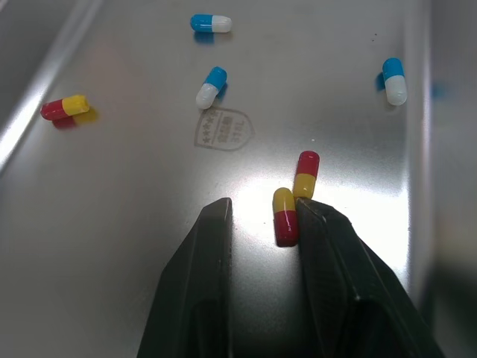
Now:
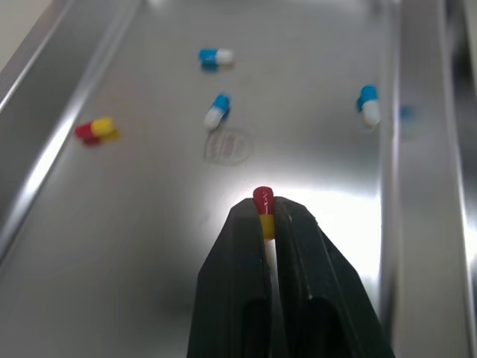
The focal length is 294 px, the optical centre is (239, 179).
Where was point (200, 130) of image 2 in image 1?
[192, 111]
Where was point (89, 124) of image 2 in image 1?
[59, 101]
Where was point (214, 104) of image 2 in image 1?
[208, 79]
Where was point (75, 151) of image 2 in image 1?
[45, 133]
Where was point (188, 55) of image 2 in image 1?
[179, 23]
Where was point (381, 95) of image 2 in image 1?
[408, 71]
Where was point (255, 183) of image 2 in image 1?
[256, 172]
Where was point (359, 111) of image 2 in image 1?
[380, 89]
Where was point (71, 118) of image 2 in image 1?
[40, 93]
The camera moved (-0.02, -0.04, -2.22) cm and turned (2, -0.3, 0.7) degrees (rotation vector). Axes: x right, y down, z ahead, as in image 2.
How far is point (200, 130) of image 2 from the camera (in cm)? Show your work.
In image 1: (192, 111)
Lens distortion: small
Corrected for the turn = (192, 111) rotated by (-2, 0.3, -0.7) degrees = (193, 122)
Shift in y = 122 - 130 = -8 px, too small to triangulate
Depth ~ 14.9 cm
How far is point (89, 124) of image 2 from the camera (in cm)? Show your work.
In image 1: (59, 101)
Lens distortion: small
Corrected for the turn = (59, 101) rotated by (-2, 0.3, -0.7) degrees = (62, 114)
Shift in x = 62 - 89 = -27 px
Pixels from centre = 62 - 239 = -177 px
Depth = (focal length * move right - pixels from centre * move ahead) / shift = (294 * (-0.02) - (-177) * (-2.22)) / (-27) = (-5.88 - 392.94) / (-27) = -398.82 / (-27) = 14.8 cm
